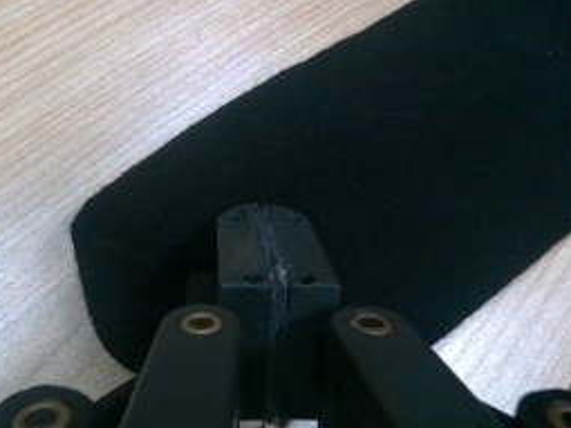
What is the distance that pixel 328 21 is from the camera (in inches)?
5.84

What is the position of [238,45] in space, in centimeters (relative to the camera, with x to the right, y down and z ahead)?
(-1.3, -4.7, 13.7)

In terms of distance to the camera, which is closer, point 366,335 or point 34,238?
point 366,335

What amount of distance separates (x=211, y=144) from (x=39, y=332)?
59 mm

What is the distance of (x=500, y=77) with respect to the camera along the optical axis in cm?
14.8

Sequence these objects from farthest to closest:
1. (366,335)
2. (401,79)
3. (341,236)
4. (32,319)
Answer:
1. (401,79)
2. (341,236)
3. (32,319)
4. (366,335)

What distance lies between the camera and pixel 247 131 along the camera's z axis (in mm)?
122

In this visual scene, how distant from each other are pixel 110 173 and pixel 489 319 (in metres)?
0.098

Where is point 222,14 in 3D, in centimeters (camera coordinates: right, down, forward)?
(-1.8, -5.7, 14.0)

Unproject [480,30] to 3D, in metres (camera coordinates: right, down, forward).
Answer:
(0.057, -0.054, 0.155)

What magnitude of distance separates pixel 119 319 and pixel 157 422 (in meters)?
0.041

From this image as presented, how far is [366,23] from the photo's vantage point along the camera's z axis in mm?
152

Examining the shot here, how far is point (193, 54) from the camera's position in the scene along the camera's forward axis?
5.21 inches

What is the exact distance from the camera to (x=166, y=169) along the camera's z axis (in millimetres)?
114

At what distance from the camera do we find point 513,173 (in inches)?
5.43

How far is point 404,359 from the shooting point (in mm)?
67

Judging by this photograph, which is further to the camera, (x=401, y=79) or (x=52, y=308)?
(x=401, y=79)

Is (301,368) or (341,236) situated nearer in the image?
(301,368)

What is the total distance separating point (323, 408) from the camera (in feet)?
0.259

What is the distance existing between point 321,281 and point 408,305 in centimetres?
4.8

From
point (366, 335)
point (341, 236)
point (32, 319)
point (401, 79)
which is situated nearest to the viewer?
point (366, 335)

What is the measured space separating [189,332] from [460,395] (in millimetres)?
35

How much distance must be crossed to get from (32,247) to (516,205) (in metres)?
0.121
